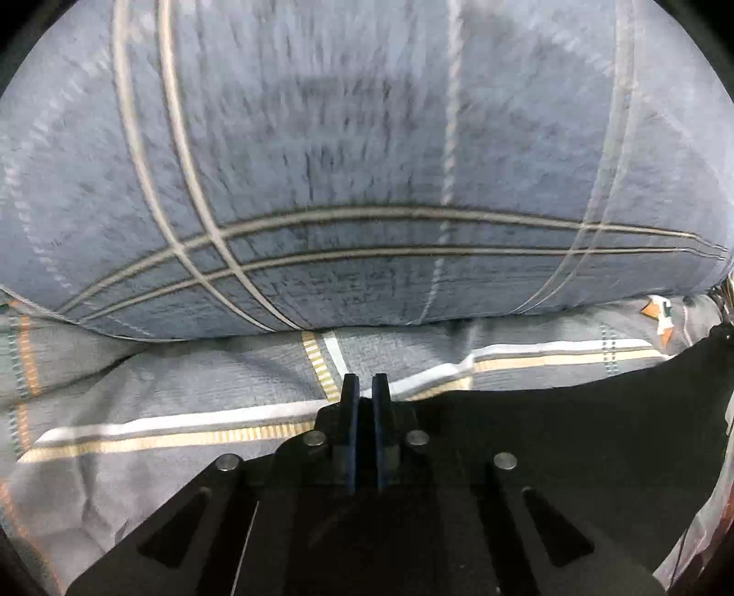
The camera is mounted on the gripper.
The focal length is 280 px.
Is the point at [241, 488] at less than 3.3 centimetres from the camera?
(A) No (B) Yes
(A)
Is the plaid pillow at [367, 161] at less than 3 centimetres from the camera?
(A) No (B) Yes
(A)
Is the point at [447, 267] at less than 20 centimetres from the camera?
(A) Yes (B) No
(A)
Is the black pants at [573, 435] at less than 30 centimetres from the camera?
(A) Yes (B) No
(A)
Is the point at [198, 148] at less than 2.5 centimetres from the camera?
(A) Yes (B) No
(B)
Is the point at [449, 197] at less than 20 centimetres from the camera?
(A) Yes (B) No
(A)
